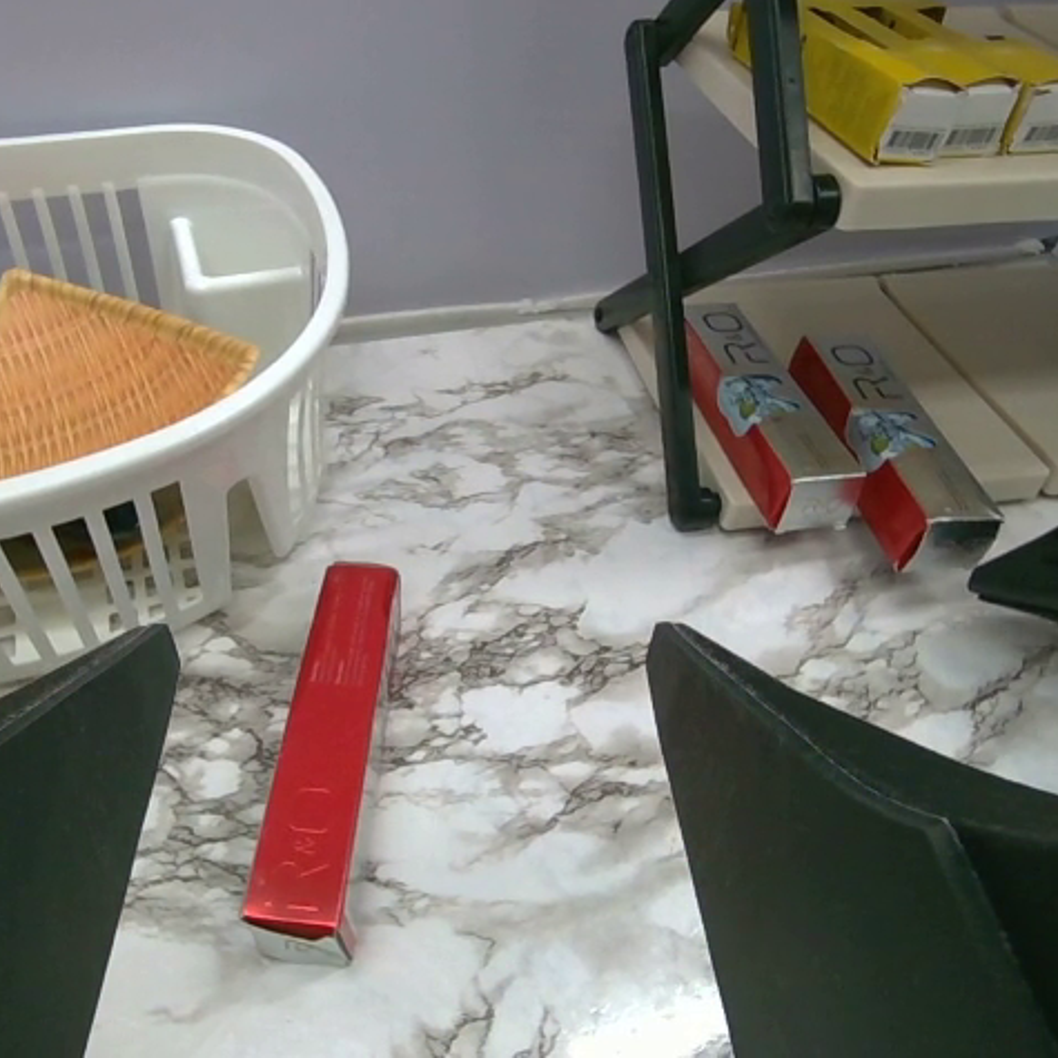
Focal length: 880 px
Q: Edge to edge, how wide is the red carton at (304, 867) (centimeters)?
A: 4.2 centimeters
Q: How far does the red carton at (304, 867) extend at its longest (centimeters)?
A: 19.0 centimeters
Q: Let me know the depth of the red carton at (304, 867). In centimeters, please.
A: 36.0 centimeters
